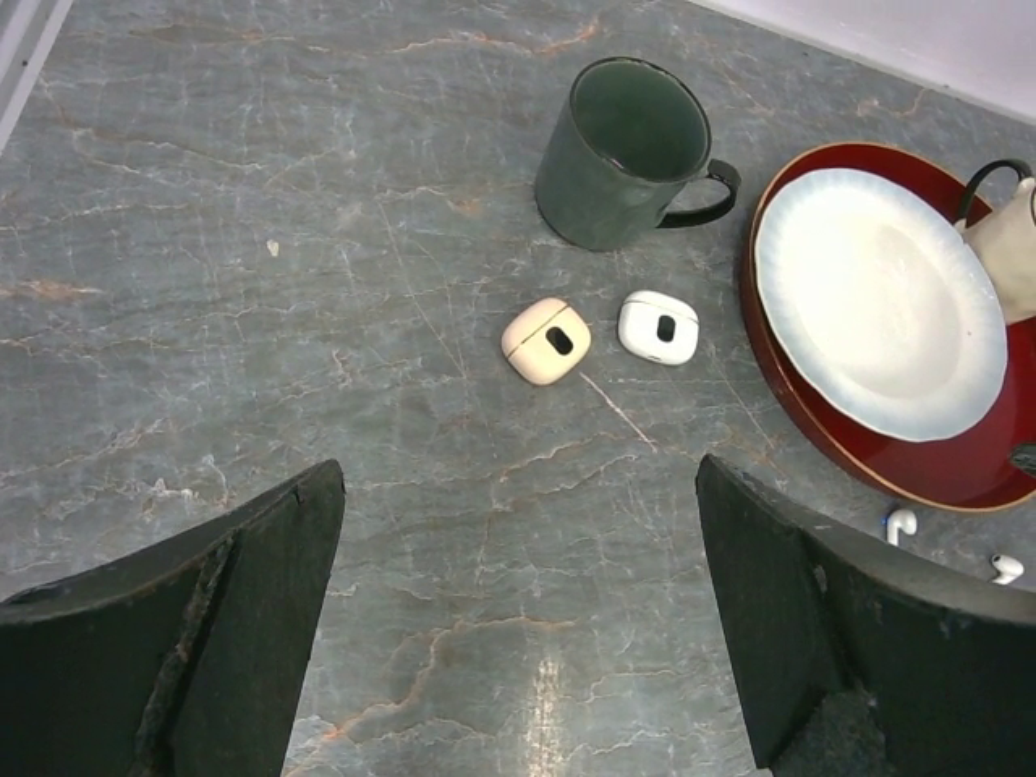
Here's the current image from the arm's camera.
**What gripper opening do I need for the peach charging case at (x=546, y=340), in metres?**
About 0.05 metres.

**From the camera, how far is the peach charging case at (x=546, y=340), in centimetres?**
About 38 centimetres.

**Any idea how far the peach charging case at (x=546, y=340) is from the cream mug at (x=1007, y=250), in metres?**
About 0.36 metres.

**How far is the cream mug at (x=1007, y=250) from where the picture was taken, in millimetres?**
About 460 millimetres.

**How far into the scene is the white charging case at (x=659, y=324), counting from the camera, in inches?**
About 16 inches.

